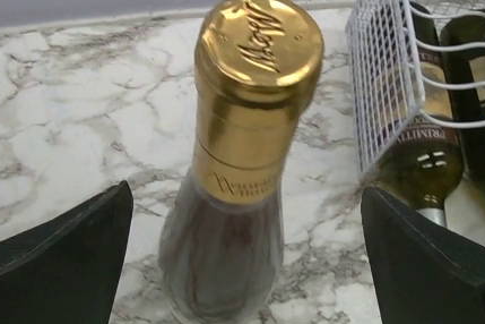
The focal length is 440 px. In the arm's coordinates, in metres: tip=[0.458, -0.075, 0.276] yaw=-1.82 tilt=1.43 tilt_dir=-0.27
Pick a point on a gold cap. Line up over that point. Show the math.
Gold cap: at (258, 53)
Spot straight below the gripper: (245, 197)
Error right in the picture ≈ -0.003 m
Error up in the picture ≈ 0.002 m
Picture right, in the arm's axes = (cos(yaw), sin(yaw)) = (cos(-1.82), sin(-1.82)) = (-0.247, -0.969)
Picture up, in the arm's axes = (-sin(yaw), cos(yaw)) = (0.969, -0.247)
Move = error right × picture right + error up × picture up = -0.003 × (-0.247, -0.969) + 0.002 × (0.969, -0.247) = (0.003, 0.002) m
New position = tip + move = (0.458, -0.075) + (0.003, 0.002) = (0.461, -0.073) m
Distance to move = √(0.003² + 0.002²) = 0.004 m
Lined up before moving (within 0.02 m)? 0.004 < 0.02, so yes
